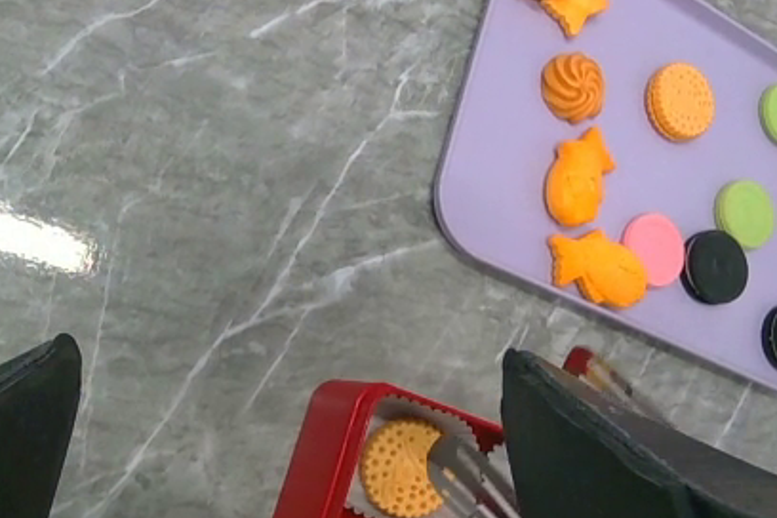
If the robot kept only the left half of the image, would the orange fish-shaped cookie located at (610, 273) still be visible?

no

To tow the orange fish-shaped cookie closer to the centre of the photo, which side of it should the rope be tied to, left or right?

left

